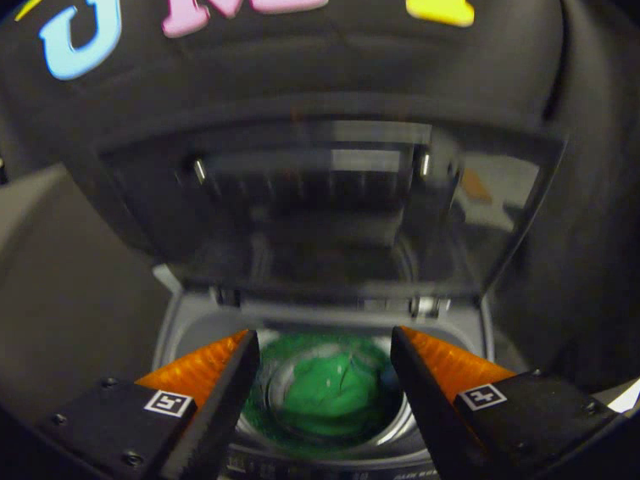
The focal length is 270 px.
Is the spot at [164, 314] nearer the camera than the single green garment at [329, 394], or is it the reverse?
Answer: single green garment at [329, 394]
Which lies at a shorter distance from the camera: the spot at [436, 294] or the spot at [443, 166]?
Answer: spot at [443, 166]
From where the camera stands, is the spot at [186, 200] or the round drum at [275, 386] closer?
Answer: spot at [186, 200]
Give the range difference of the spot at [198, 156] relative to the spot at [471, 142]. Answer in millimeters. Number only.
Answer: 30
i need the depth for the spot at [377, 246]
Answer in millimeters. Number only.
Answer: 238
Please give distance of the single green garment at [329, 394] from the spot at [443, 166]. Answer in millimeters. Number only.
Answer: 274
